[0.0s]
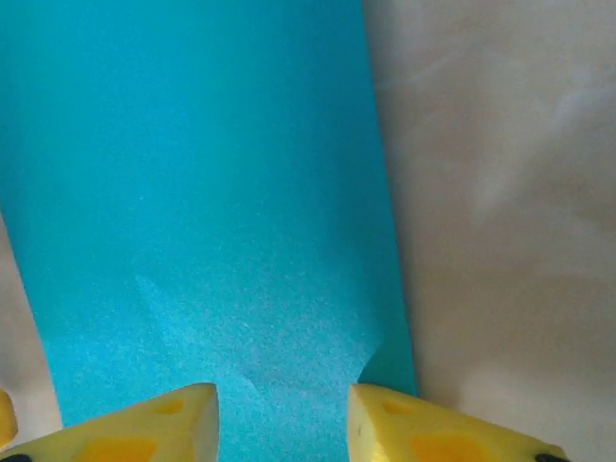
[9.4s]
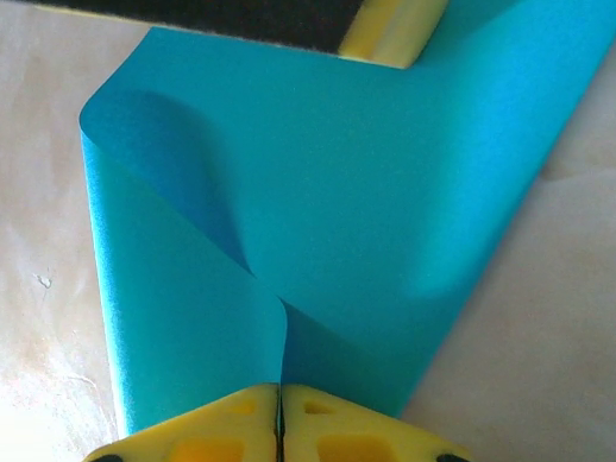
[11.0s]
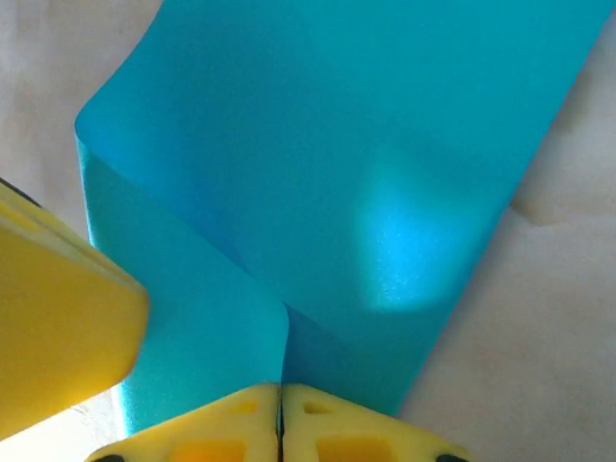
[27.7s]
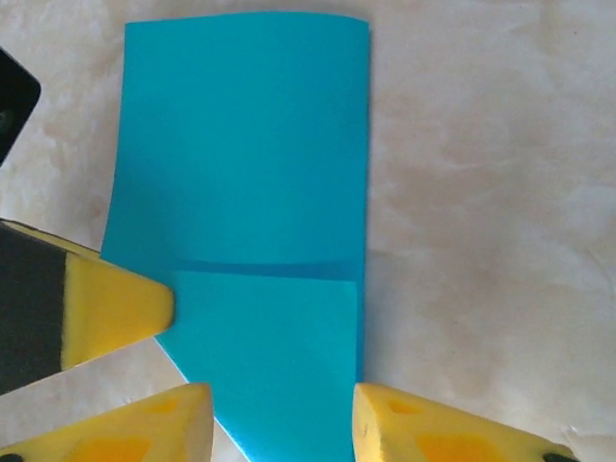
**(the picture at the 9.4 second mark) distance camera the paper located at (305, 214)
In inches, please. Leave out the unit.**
3.7

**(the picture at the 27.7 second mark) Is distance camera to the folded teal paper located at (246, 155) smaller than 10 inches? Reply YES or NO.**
YES

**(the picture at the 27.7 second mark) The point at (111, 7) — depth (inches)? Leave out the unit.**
11.5

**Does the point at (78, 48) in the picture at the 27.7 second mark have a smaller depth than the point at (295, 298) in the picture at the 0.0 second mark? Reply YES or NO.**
NO

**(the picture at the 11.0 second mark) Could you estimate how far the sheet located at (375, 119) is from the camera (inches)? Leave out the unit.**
3.5

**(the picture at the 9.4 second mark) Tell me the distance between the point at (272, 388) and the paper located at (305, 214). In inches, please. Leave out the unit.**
1.3

